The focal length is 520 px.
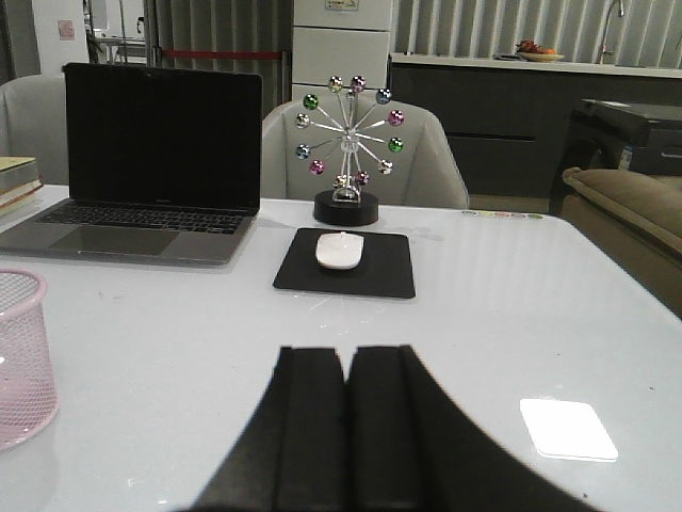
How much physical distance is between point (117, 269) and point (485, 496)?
619 mm

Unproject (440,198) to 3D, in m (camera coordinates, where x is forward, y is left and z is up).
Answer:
(0.976, -0.192, 0.083)

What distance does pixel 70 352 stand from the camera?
0.463 metres

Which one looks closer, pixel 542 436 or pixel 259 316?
pixel 542 436

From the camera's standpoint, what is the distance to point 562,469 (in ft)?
1.192

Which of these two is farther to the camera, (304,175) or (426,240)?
(304,175)

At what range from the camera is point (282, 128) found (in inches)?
41.48

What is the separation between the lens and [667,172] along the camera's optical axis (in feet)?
5.642

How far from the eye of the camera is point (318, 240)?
2.441 ft

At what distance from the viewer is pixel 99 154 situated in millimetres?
824

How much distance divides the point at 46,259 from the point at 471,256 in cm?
54.1

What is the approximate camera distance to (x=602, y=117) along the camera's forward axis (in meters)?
2.015

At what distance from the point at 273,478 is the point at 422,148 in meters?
0.985

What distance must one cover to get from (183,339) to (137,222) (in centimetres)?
31.6

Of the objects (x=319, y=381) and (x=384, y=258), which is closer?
(x=319, y=381)

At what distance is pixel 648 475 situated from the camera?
362 mm

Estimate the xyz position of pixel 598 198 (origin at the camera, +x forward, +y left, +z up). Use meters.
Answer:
(1.518, -0.748, 0.128)
